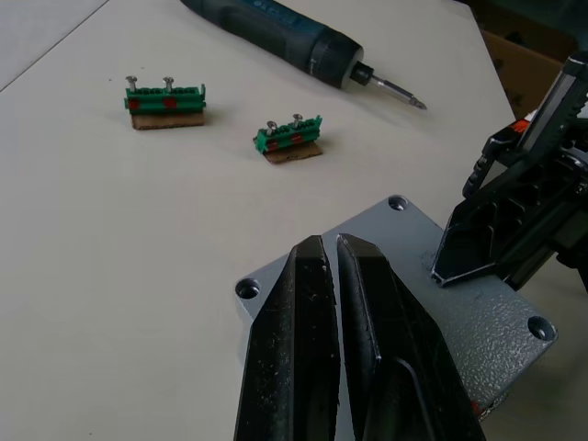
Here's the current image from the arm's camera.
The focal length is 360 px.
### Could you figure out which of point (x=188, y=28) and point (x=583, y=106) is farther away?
point (x=188, y=28)

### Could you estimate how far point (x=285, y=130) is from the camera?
9.1 in

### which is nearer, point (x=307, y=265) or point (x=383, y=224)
point (x=307, y=265)

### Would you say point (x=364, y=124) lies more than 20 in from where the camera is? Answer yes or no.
no

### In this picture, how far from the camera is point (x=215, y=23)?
11.9 in

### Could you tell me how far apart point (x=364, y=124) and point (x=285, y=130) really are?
3.0 in

